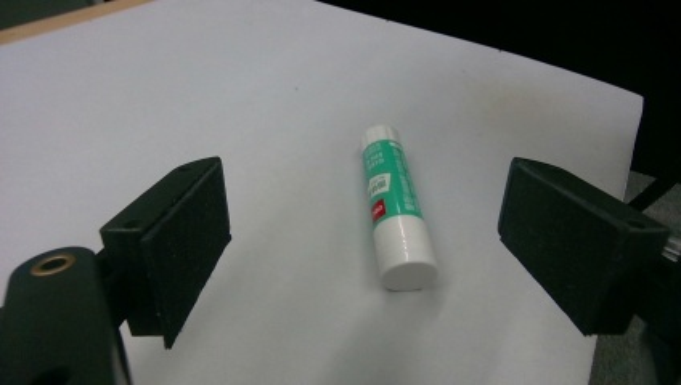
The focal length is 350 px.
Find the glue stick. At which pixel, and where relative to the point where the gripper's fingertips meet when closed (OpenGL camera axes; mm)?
(394, 206), offset (21, -11, -58)

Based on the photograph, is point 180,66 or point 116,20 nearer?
point 180,66

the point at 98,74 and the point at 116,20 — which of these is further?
the point at 116,20

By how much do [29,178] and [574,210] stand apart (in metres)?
0.272

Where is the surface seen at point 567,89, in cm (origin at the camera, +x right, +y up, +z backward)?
(19.2, 8.8, -29.3)

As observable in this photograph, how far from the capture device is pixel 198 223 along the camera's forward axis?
3.32 inches

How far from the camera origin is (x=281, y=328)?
149mm

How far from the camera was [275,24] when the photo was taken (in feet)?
1.201

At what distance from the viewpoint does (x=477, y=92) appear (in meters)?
0.285

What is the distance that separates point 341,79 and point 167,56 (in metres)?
0.161

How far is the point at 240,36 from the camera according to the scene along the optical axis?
0.346 meters

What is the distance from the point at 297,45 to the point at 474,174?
21.5 centimetres

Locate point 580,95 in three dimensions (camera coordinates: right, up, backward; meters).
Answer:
(0.198, 0.081, -0.285)

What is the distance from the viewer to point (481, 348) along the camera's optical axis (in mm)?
144

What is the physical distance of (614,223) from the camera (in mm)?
69

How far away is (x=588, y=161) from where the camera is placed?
8.97 inches

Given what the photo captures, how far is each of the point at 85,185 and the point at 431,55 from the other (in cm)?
29.4

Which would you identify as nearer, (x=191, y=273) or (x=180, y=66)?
(x=191, y=273)
